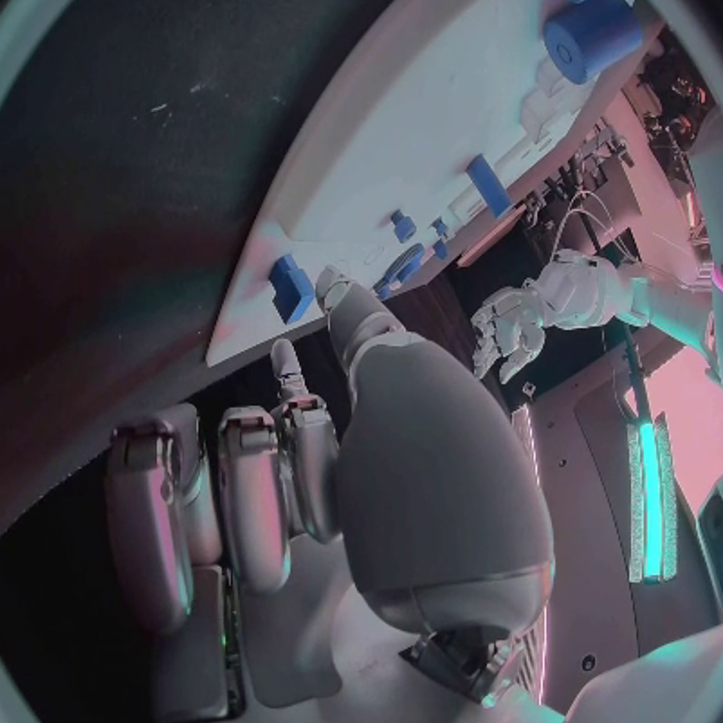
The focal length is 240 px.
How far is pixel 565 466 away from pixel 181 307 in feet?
7.757

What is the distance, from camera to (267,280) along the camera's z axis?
0.448 ft

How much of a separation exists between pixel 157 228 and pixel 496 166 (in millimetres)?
291

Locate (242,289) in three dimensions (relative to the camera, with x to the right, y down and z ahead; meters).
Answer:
(-0.066, -0.033, 0.124)

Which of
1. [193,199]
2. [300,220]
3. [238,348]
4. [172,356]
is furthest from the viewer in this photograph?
[238,348]

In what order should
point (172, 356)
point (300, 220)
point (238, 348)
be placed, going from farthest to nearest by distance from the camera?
1. point (238, 348)
2. point (172, 356)
3. point (300, 220)

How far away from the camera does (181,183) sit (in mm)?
57

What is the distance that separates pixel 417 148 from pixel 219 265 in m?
0.103

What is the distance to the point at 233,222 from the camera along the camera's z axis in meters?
0.089

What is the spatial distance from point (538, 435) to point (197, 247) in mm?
2797

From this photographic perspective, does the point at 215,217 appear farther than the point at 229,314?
No

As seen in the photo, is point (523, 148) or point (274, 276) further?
point (523, 148)

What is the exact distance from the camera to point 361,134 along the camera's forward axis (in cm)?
7.1

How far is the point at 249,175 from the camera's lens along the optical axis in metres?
0.077

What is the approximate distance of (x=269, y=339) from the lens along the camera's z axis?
22.5cm

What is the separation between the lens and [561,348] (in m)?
2.315

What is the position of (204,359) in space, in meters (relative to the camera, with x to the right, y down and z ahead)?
(-0.118, -0.003, 0.160)

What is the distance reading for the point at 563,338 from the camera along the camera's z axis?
2.285 m

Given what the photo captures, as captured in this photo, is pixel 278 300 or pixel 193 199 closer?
pixel 193 199

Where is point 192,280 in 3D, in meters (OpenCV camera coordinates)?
(-0.078, -0.031, 0.094)

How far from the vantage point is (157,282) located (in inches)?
3.03

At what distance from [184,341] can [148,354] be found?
24 mm
